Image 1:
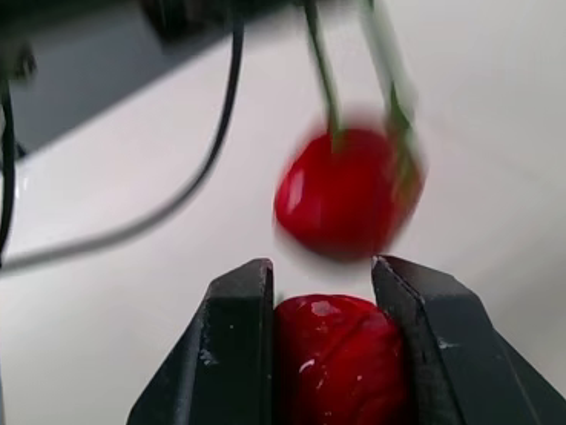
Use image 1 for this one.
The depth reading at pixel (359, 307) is 0.081 m.
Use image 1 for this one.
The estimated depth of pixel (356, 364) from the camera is 0.073 m.
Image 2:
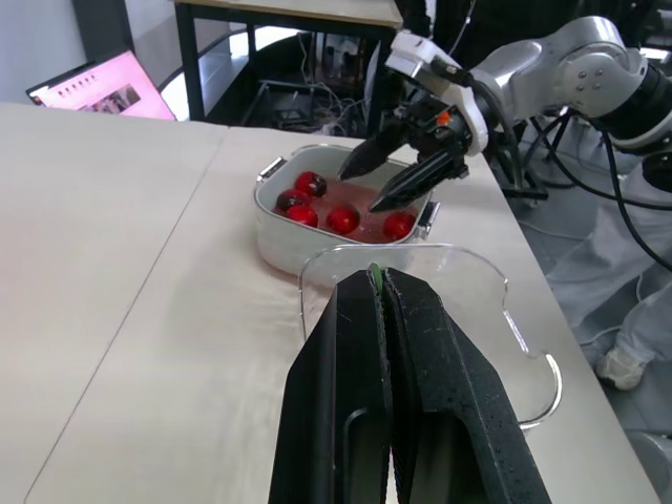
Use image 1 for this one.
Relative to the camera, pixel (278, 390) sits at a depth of 0.075 m.
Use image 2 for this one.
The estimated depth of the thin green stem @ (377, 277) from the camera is 0.086 m.
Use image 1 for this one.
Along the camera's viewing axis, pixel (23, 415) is 0.394 m out.
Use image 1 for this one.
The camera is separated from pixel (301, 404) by 0.072 m.
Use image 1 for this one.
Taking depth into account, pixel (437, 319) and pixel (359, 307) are 0.013 m apart.
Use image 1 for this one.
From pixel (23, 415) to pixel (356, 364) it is 0.388 m.
